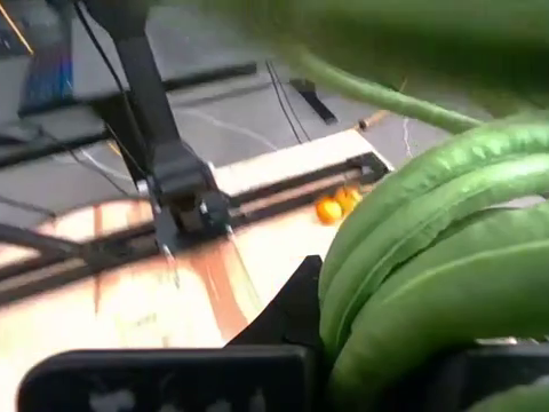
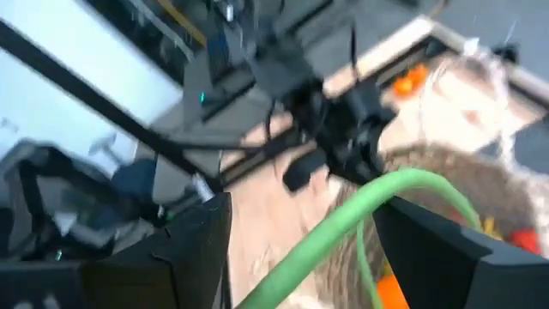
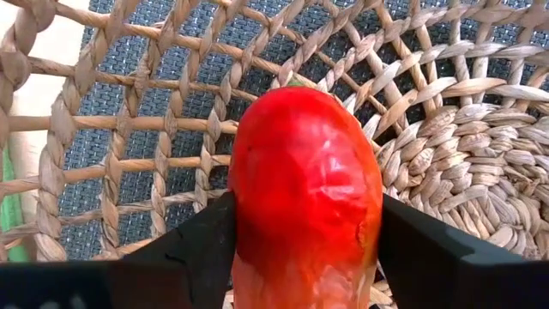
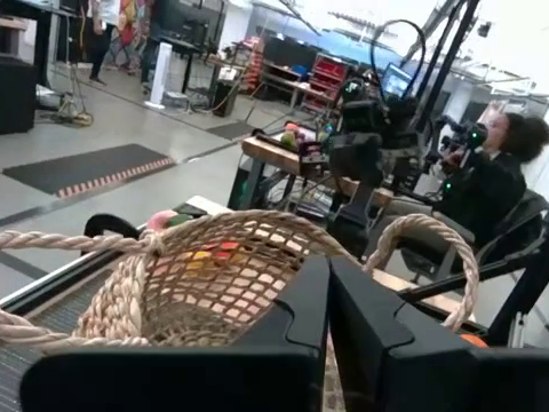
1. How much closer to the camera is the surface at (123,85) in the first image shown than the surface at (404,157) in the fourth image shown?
8.4cm
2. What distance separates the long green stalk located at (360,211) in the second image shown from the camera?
8.4cm
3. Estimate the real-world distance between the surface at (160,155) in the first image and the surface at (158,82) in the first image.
9.8cm
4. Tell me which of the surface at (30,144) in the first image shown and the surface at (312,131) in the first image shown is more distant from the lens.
The surface at (312,131) in the first image shown
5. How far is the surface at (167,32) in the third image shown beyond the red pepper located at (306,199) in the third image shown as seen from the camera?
2.9cm
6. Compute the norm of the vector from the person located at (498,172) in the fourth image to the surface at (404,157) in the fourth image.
139.3cm
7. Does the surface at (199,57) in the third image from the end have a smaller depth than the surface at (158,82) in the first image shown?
No
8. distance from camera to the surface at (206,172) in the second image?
82.5cm
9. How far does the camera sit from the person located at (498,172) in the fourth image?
166.6cm
